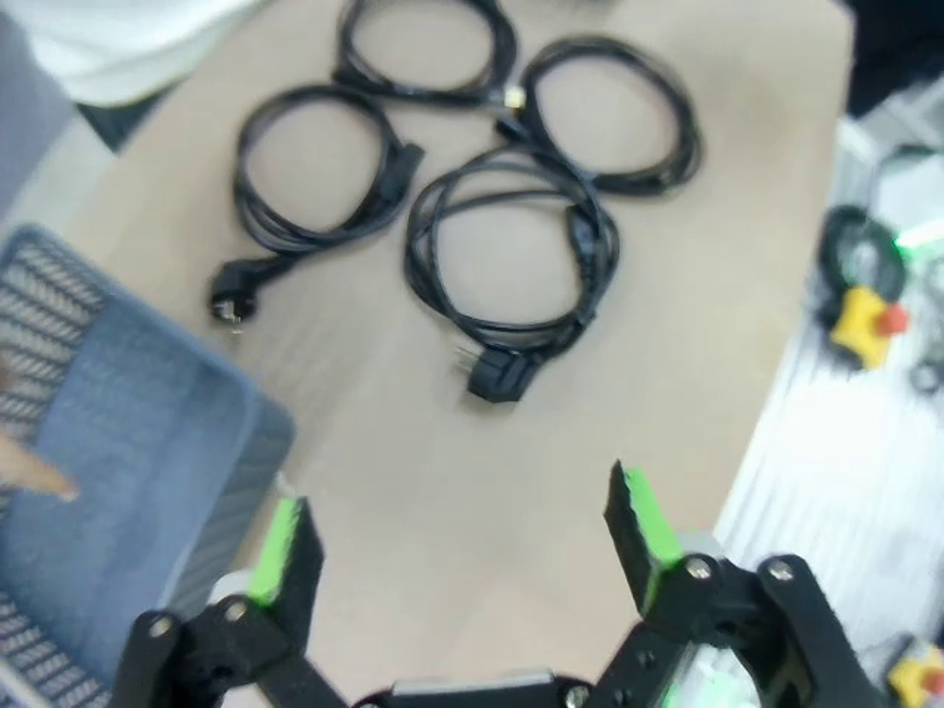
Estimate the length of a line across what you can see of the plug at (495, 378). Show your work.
Real size ≈ 3.5 cm
Edge pixels: (491, 402), (501, 349)
Size in the image = √((501 − 491)² + (402 − 349)²) = 54 px
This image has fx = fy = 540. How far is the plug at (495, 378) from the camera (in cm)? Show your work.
Distance = focal length × real size / size in the image = 540 × 3.5 / 54 = 35.0 cm
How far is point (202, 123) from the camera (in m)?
0.396
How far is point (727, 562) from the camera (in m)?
0.097
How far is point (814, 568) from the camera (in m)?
0.517
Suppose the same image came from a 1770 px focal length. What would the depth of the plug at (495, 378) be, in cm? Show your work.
Distance = focal length × real size / size in the image = 1770 × 3.5 / 54 = 114.7 cm
